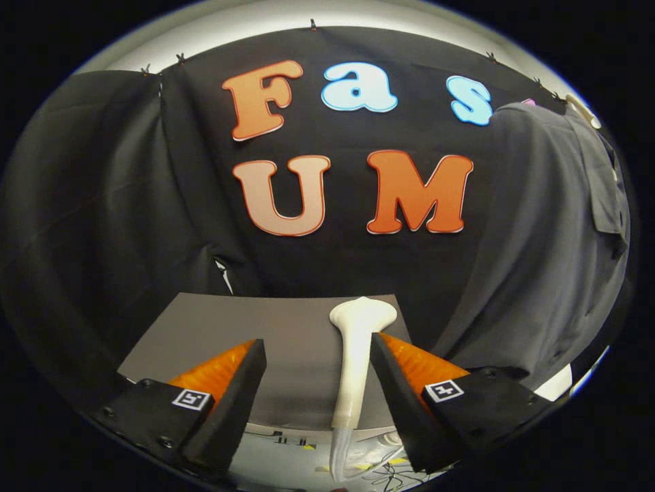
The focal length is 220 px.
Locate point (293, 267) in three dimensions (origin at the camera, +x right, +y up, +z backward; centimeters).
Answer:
(-14.3, -10.2, -90.2)

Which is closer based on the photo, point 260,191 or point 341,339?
point 341,339

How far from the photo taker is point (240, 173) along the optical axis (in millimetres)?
706

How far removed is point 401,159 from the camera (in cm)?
66.1

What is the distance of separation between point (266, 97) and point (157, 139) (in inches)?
18.11

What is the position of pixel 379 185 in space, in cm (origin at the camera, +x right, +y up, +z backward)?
(18.0, 23.7, -71.3)

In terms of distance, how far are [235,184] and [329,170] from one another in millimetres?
346

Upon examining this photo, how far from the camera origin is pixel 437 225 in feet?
2.496

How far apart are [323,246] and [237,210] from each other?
1.219ft

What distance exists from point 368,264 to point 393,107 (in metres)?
0.689

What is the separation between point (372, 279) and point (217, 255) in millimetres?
660

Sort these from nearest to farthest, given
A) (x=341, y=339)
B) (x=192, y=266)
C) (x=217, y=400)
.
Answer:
(x=217, y=400), (x=341, y=339), (x=192, y=266)

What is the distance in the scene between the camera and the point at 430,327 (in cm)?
98.6

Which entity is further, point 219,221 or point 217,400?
point 219,221

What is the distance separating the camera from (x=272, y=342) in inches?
13.90

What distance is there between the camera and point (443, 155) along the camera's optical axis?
637mm

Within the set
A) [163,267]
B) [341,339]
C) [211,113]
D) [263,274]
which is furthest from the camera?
[263,274]

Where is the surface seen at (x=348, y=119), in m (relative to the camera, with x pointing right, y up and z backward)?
(0.074, 0.475, -0.607)

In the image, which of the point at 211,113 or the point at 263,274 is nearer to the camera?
the point at 211,113

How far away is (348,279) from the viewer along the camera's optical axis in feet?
2.990

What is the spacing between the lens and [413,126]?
600 millimetres

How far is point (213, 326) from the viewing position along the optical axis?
1.250ft

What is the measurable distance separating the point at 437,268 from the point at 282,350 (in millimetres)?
749
